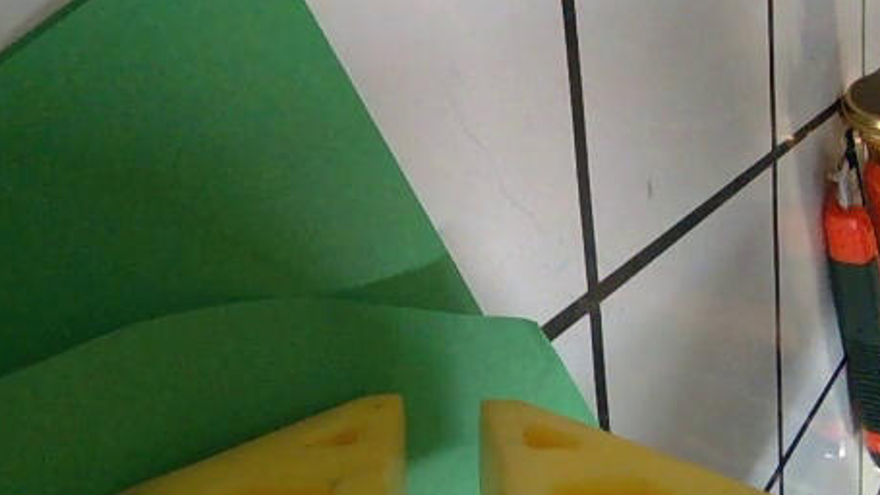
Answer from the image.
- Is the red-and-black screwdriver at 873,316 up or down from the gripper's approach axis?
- down
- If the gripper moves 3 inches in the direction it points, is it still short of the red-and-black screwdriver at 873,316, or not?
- yes
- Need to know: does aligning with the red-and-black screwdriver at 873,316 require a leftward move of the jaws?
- no
